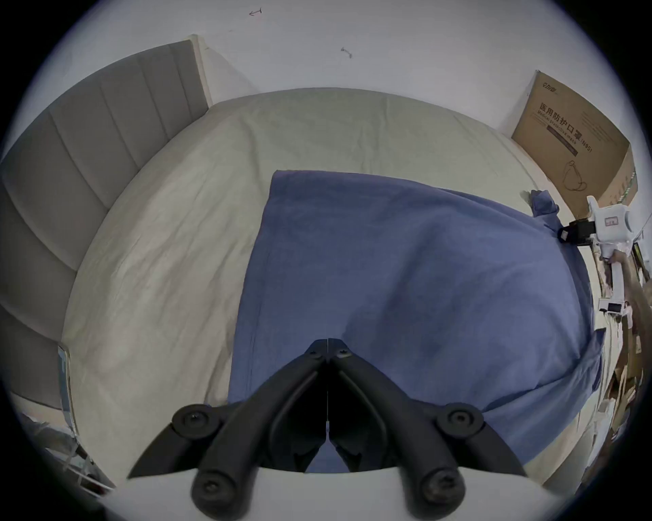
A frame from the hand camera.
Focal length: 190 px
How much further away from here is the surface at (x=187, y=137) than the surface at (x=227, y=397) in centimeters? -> 25.3 cm
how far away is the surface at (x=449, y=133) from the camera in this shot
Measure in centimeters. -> 36.4 cm
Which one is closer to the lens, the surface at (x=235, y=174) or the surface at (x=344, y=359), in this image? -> The surface at (x=344, y=359)
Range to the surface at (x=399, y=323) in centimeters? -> 15.4 cm
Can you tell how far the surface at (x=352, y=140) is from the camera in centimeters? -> 28.8 cm
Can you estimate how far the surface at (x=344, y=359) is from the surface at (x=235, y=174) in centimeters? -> 27.3 cm
